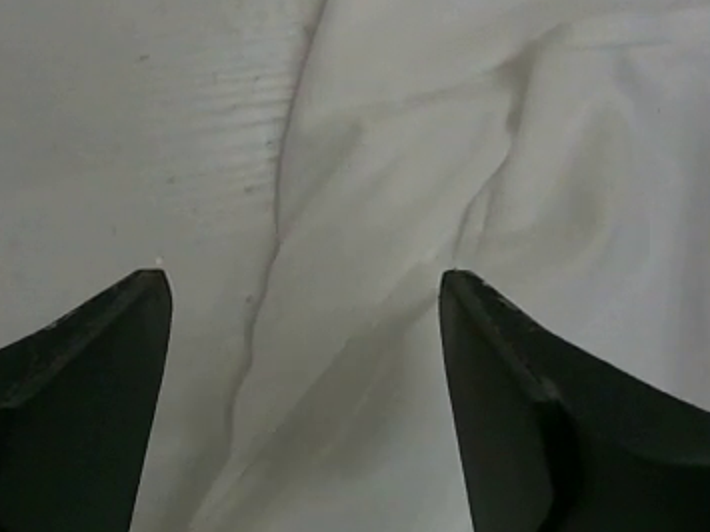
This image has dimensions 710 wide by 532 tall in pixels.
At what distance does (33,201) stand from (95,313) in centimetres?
7.6

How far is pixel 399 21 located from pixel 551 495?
0.147 meters

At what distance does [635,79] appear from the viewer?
0.211 metres

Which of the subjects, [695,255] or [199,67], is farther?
[695,255]

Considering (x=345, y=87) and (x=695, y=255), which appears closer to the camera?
(x=345, y=87)

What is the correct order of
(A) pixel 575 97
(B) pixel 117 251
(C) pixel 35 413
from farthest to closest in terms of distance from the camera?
(A) pixel 575 97, (B) pixel 117 251, (C) pixel 35 413

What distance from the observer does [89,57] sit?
183 millimetres

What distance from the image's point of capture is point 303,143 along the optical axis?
193mm

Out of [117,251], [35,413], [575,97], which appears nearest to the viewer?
[35,413]

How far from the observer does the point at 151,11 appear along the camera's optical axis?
185mm

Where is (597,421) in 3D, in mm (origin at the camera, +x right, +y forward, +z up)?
(23, 78, -15)

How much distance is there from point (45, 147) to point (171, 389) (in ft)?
0.214

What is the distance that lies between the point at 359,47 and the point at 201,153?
0.048m

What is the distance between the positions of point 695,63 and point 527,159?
0.057 meters

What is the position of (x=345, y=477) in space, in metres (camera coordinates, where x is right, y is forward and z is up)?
(-0.003, 0.197, -0.052)

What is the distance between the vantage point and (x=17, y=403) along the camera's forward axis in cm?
8.5

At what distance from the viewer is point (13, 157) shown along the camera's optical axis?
0.591ft

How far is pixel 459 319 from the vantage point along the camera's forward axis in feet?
0.420

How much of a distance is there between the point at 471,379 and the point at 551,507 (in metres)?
0.042

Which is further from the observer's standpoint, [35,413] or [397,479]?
[397,479]

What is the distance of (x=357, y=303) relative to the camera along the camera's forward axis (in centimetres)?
19.7

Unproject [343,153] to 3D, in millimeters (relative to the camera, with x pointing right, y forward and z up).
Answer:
(-3, 195, 29)

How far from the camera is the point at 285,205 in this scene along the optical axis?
193 millimetres
